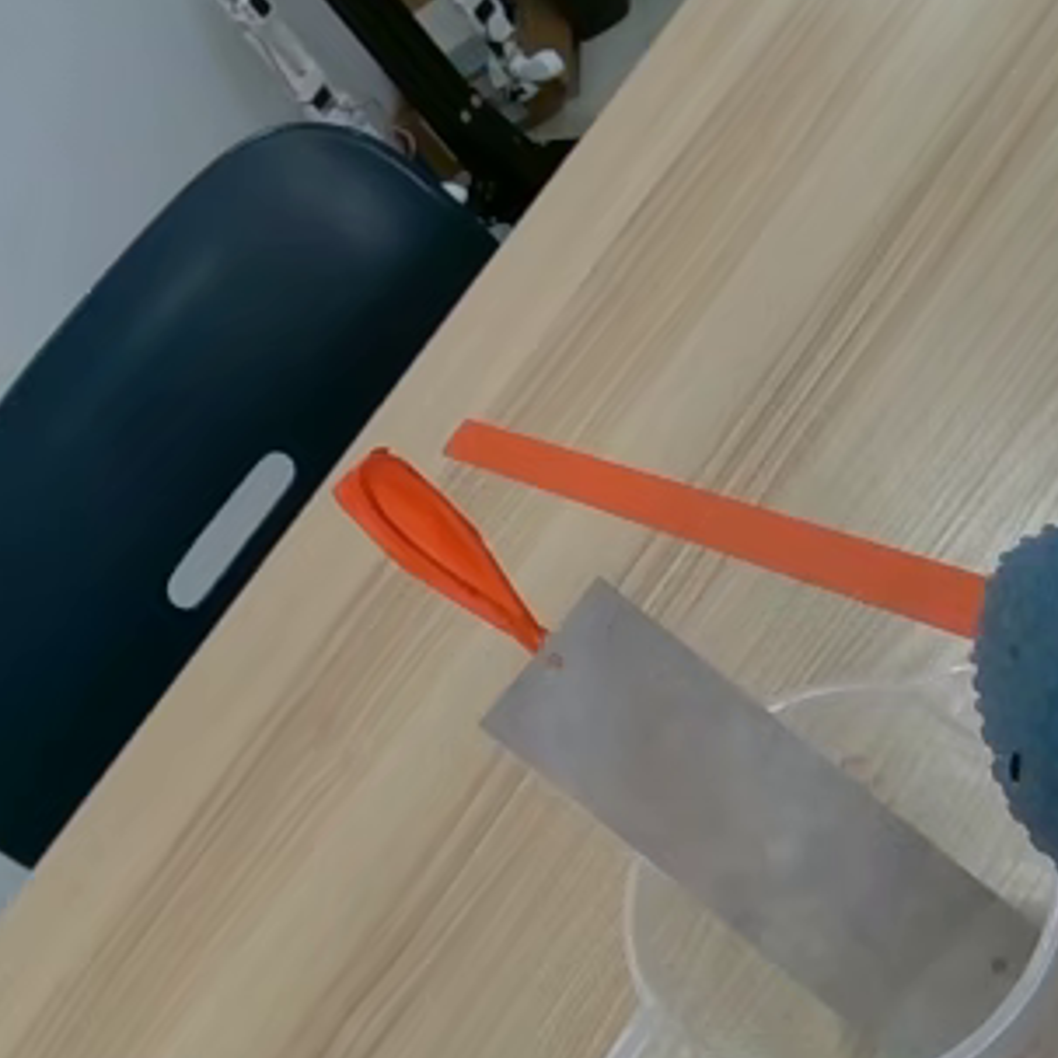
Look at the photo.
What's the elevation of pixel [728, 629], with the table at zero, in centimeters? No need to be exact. 0 cm.
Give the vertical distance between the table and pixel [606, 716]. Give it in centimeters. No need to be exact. 11 cm.
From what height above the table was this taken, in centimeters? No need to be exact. 34 cm.
